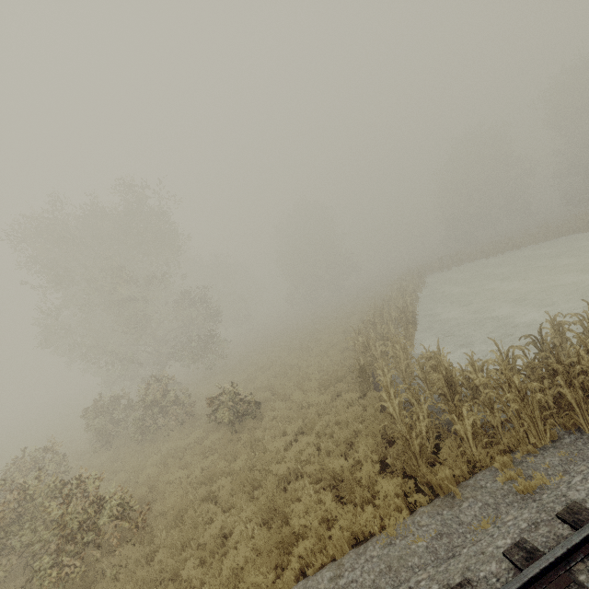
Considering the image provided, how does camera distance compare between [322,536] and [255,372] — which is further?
[255,372]

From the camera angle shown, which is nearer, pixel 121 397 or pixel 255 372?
pixel 121 397

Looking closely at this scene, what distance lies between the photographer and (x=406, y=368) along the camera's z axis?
11.3 m

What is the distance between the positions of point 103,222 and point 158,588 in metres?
23.6

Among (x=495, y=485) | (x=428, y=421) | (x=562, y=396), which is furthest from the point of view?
(x=428, y=421)

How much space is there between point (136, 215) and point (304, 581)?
2324 centimetres

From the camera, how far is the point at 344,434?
360 inches

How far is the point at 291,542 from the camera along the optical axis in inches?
237

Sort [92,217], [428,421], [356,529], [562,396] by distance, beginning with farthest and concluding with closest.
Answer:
[92,217] > [428,421] > [562,396] > [356,529]

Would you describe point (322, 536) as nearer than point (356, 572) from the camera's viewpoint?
No

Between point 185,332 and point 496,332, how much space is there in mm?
24021

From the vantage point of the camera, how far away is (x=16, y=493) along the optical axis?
7840 mm

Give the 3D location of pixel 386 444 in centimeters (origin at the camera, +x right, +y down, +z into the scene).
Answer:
(266, 434, 854)

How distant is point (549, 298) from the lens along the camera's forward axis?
15758 millimetres

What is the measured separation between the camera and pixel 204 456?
11383mm

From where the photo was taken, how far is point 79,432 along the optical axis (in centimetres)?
2172

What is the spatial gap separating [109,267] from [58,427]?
57.4 ft

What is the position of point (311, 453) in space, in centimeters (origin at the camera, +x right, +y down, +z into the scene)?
(50, 467, 867)

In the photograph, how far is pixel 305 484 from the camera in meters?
7.71
